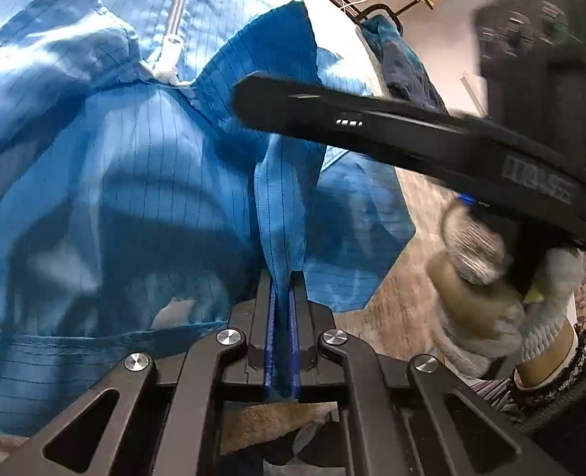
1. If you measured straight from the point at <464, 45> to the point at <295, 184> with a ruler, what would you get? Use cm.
163.4cm
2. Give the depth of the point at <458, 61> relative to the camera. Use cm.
114.3cm
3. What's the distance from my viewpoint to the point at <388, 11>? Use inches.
42.3in
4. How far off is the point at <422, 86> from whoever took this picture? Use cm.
49.0cm
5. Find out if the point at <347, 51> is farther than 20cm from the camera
yes
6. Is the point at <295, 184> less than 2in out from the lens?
no
